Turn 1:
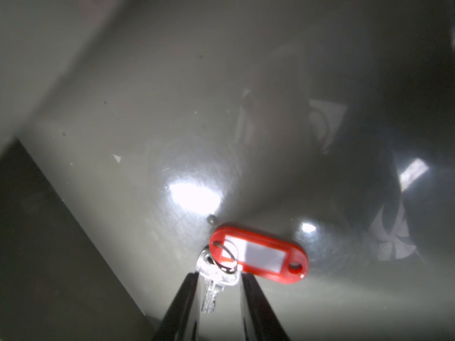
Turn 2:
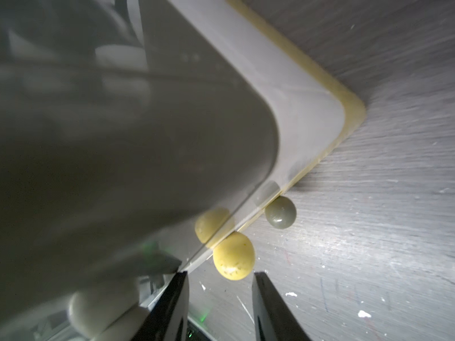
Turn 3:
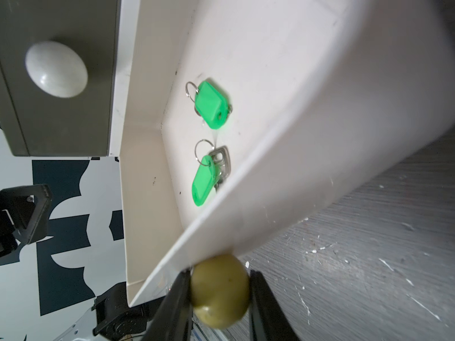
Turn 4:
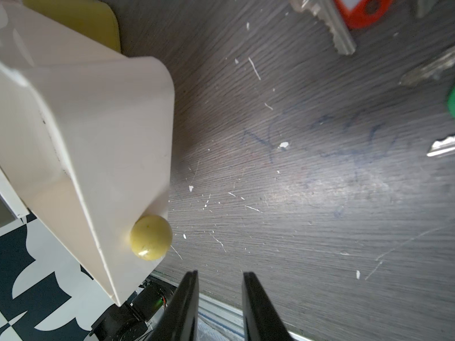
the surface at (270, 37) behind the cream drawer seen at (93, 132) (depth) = 4.9 centimeters
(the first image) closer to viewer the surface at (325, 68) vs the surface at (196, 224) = the surface at (325, 68)
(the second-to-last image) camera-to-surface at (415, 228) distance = 12.2 centimeters
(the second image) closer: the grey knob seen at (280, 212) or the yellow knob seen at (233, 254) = the yellow knob
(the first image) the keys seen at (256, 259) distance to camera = 9.5 centimeters
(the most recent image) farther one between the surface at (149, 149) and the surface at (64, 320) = the surface at (64, 320)
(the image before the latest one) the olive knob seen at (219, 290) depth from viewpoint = 8.0 centimeters
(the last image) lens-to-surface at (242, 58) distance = 14.1 centimeters
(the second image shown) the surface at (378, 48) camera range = 13.7 centimeters
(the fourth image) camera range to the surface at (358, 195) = 13.3 centimeters
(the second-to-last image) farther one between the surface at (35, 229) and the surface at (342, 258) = the surface at (35, 229)
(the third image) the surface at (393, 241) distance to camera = 13.1 centimeters
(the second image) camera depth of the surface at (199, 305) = 41.8 centimeters
